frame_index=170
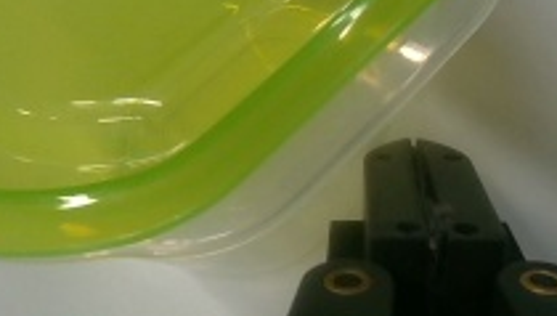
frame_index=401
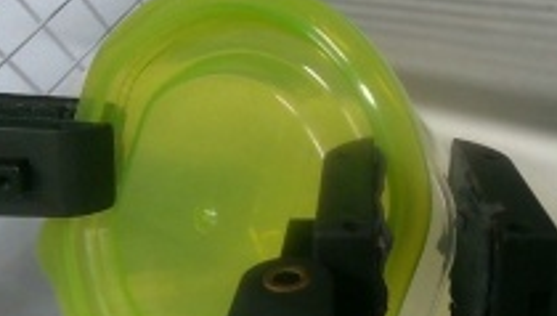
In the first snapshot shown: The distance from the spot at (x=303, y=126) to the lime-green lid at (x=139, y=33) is 6.2 cm.
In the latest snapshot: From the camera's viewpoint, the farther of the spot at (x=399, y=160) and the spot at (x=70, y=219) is the spot at (x=70, y=219).
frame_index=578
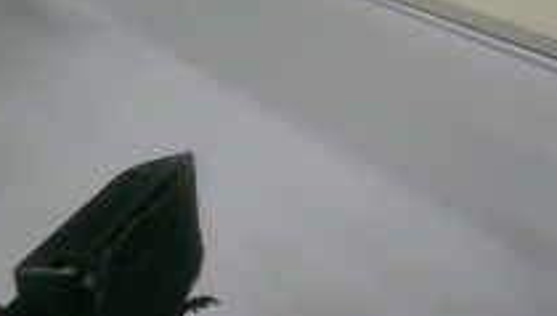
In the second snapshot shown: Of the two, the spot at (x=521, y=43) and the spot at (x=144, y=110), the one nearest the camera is the spot at (x=144, y=110).
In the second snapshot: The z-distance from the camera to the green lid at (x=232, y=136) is 14.0 cm.
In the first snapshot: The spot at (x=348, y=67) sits 11.4 cm from the camera.
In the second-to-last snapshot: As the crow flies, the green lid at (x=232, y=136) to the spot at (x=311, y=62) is 2.7 cm.
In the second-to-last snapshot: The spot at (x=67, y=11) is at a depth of 39.9 cm.
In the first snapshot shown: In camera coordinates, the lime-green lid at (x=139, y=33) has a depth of 15.2 cm.
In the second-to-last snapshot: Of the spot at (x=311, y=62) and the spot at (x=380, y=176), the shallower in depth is the spot at (x=380, y=176).
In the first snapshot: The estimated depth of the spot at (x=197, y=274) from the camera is 11.7 cm.
